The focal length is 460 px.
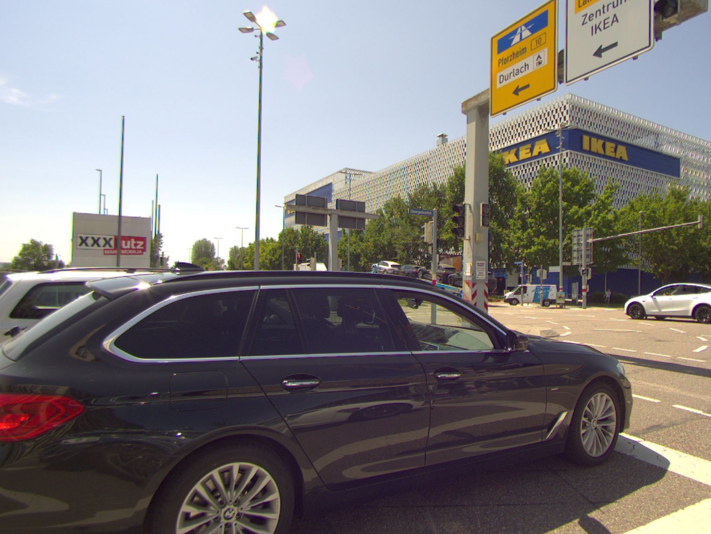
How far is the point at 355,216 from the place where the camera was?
2947 centimetres

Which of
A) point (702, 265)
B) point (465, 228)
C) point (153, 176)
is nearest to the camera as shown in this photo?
point (465, 228)

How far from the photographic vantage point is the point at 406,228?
72.4 m

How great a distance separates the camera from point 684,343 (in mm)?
10522

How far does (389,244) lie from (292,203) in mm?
53594

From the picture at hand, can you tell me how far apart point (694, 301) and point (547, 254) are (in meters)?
33.6

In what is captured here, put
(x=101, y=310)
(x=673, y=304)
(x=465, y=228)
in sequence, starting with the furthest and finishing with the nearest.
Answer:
(x=673, y=304)
(x=465, y=228)
(x=101, y=310)

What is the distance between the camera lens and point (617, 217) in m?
53.2

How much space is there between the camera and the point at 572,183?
55728mm

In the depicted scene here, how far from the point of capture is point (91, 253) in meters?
33.0

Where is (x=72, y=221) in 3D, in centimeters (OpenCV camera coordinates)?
(-1988, -306, 3265)

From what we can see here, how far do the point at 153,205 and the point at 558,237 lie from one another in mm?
42151

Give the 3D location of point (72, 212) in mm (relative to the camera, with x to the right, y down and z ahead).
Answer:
(-19877, -3644, 32642)

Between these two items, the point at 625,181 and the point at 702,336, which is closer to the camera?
the point at 702,336

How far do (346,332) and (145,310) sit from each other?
1827mm

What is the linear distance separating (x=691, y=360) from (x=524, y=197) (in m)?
50.2

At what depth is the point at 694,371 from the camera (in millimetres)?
7167

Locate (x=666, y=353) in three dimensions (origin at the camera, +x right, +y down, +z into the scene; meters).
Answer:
(6.21, 1.65, 9.00)

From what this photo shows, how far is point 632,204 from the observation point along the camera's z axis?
5413cm

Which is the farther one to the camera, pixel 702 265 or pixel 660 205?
pixel 702 265

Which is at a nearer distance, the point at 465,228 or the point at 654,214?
the point at 465,228

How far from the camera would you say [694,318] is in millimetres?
18697

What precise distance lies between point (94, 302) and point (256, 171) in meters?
22.1
